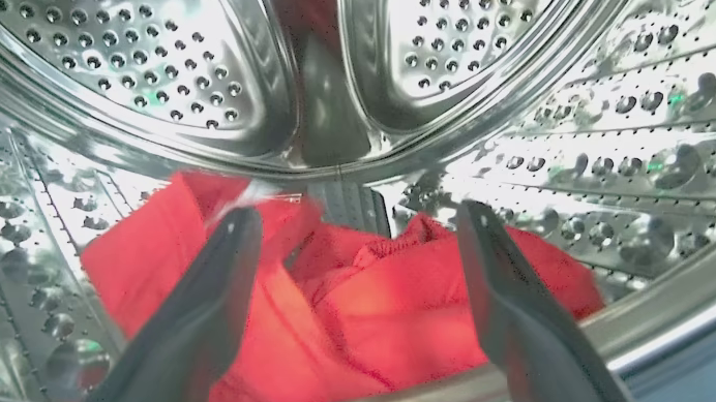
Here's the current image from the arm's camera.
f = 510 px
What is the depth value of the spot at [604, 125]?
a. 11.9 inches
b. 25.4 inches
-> a
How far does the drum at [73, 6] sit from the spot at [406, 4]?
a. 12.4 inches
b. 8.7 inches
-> b
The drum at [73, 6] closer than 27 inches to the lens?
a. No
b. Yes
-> b
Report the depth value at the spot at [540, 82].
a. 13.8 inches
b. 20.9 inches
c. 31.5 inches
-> a
